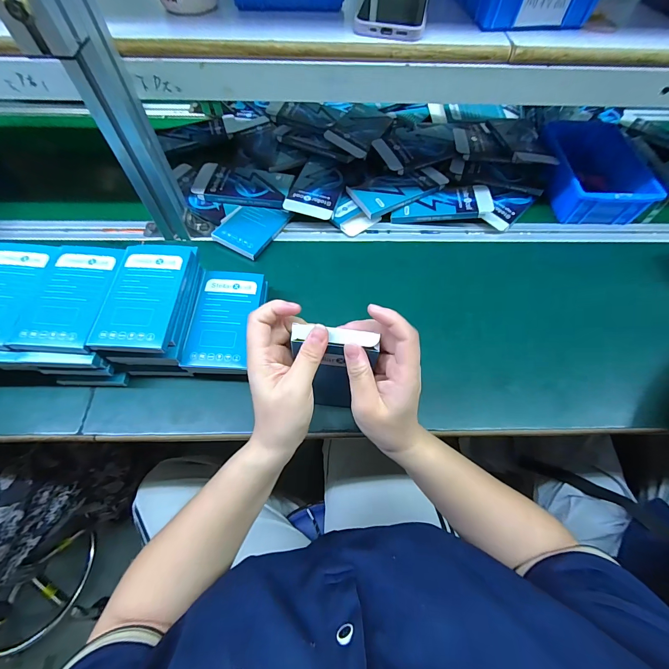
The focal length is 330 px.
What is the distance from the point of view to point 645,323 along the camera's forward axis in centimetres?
44.9

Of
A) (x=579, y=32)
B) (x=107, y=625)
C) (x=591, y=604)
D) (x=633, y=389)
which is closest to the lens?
(x=591, y=604)

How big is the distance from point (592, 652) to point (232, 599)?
0.235 metres

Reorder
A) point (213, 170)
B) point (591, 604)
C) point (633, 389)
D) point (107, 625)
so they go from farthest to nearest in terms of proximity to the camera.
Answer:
point (213, 170), point (633, 389), point (107, 625), point (591, 604)

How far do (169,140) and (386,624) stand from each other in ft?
2.469

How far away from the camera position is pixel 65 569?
0.822m

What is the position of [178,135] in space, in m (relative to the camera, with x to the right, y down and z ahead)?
(-0.294, -0.375, 0.617)

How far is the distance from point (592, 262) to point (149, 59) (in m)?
0.651

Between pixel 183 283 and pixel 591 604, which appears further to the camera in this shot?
pixel 183 283

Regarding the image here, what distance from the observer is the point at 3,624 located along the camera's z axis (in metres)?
0.745

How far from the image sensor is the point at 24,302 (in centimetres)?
35.6

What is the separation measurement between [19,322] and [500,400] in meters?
0.549

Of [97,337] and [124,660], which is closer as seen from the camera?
[124,660]

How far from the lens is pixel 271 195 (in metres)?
0.524

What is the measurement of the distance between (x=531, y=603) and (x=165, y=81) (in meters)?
0.568

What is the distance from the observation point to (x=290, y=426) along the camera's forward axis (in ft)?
0.891

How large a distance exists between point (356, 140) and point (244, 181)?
204mm

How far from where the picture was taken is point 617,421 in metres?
0.407

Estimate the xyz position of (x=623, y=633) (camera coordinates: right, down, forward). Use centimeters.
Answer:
(16.3, 16.9, 18.6)

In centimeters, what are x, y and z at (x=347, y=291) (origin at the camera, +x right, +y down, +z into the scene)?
(2.0, -6.5, 49.5)

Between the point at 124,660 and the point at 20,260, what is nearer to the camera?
the point at 124,660

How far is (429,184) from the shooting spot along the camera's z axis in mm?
539

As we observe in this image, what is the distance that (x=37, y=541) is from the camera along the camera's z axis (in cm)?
53.9
